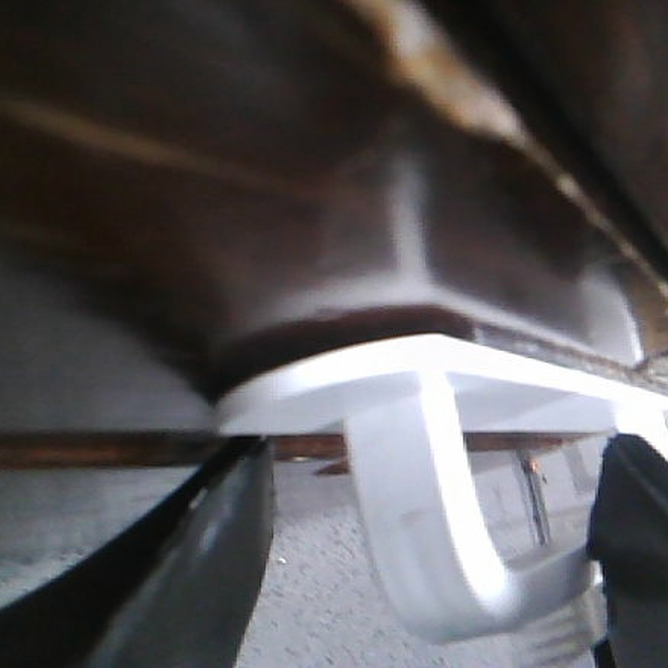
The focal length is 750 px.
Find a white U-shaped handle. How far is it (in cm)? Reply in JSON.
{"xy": [444, 576], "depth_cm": 9.3}
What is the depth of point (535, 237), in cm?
6.7
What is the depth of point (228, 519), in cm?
9.0
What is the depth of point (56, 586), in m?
0.07
